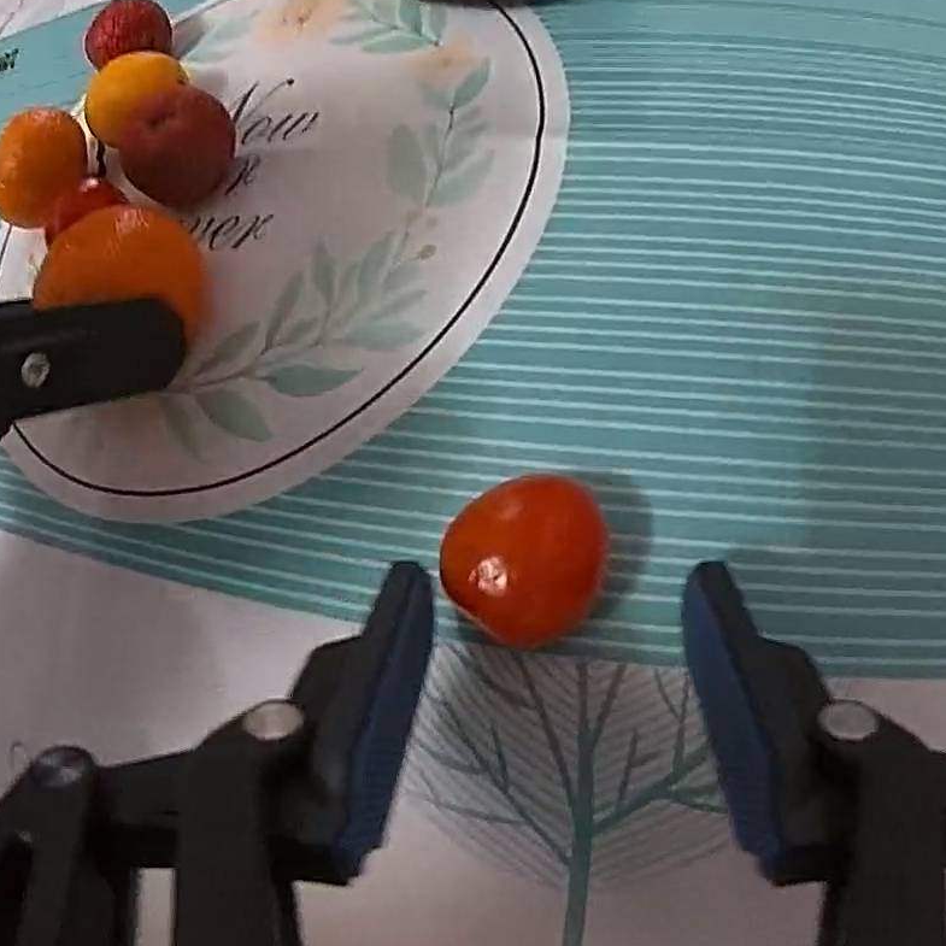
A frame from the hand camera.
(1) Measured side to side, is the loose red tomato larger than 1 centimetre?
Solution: yes
